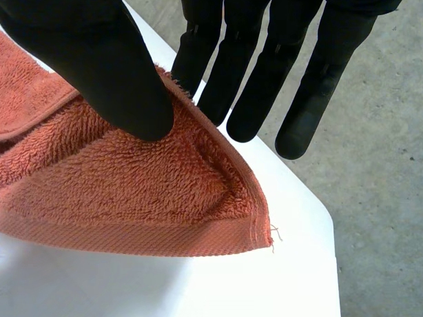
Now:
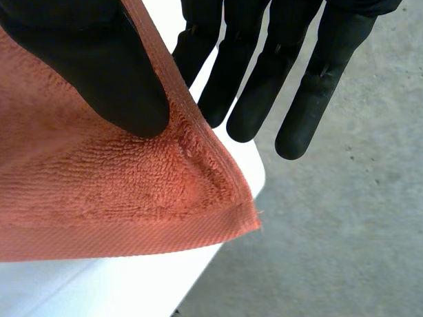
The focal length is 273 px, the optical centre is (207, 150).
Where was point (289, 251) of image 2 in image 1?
[389, 286]
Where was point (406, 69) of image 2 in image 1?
out of view
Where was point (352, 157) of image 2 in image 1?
[412, 158]
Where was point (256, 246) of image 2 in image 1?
[349, 293]
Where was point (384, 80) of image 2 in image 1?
[409, 74]
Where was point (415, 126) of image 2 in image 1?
out of view
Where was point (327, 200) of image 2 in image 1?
[406, 212]
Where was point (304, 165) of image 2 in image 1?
[365, 185]
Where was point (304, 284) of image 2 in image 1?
out of view
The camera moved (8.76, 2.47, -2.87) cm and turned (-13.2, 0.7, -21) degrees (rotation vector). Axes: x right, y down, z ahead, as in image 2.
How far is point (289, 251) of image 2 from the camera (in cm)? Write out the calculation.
Match in image 1: (389, 286)
Lens distortion: small
Without the rotation = (389, 286) rotated by (13.2, -0.7, 21) degrees = (323, 263)
Shift in x = 323 − 289 = 34 px
Pixels from centre = 323 − 207 = 116 px
Depth = (focal length × move right − pixels from centre × move ahead) ÷ shift = (273 × 8.76 − 116 × (-2.87)) ÷ 34 = (2391.48 − (-332.92)) ÷ 34 = 2724.4 ÷ 34 = 80.1 cm
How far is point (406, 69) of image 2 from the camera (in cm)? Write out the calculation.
Match in image 1: out of view, so can't triangulate
Estimated depth ≈ 51.0 cm
